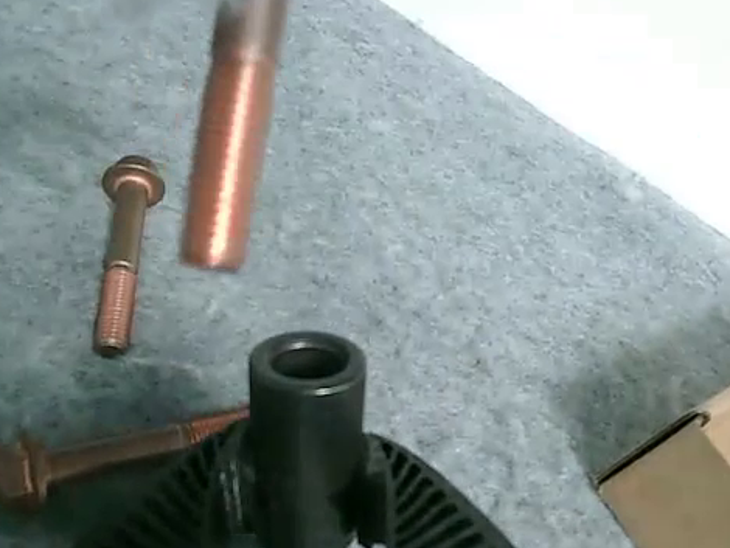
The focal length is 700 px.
**What's the 3D distance point (239, 440) to the black sleeve near (308, 407) in cm? Return JSON.**
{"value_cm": 1.9}

**Farther one, point (316, 405) or point (404, 238)? Return JSON.**
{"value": "point (404, 238)"}

**Am I right that the black sleeve near (308, 407) is closer to the camera than point (170, 312), or not? Return JSON.**
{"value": true}

